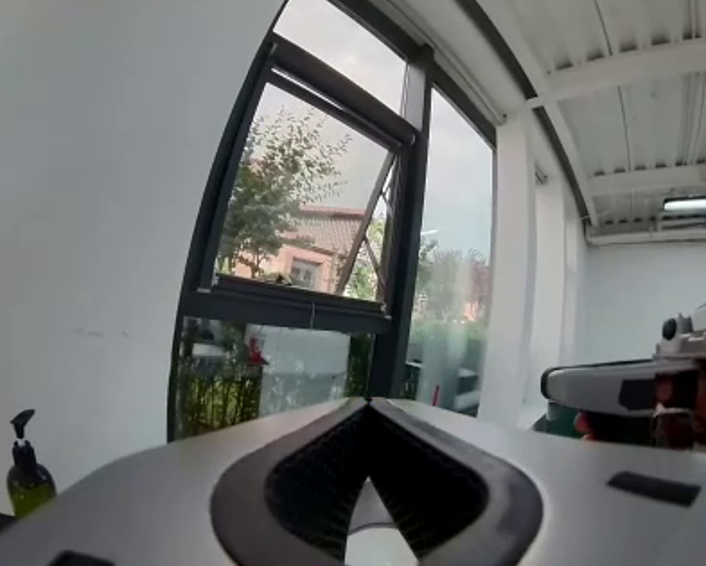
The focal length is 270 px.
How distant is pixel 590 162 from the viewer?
2.17 m

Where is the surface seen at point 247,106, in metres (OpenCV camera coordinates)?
(-0.314, -0.511, 0.679)

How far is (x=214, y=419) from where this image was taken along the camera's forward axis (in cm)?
78.3

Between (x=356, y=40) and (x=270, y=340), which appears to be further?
(x=356, y=40)

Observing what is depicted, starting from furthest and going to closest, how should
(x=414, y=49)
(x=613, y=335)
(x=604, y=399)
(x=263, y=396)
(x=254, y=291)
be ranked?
1. (x=613, y=335)
2. (x=414, y=49)
3. (x=263, y=396)
4. (x=254, y=291)
5. (x=604, y=399)

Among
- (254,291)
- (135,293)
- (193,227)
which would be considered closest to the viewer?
(135,293)

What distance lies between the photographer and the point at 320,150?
0.93m

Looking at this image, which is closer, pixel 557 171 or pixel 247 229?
pixel 247 229

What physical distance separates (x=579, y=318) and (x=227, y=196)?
3779 mm

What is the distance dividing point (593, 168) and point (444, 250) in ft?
8.18

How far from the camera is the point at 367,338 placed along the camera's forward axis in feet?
3.69

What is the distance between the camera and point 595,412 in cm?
13.1

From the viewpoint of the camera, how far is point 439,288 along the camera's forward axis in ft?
4.82

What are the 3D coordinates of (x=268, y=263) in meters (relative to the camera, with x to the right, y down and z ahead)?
(-0.261, -0.060, 0.819)

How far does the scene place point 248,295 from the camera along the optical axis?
28.38 inches

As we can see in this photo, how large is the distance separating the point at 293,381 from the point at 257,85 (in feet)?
3.25

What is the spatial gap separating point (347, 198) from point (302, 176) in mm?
197

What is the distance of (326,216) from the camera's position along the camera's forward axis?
0.95 metres

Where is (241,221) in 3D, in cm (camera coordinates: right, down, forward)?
(-33.1, -17.9, 76.3)

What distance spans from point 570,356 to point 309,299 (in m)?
3.03

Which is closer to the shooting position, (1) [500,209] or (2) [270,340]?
(2) [270,340]

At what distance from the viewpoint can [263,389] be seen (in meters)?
0.88

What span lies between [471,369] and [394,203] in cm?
133.6
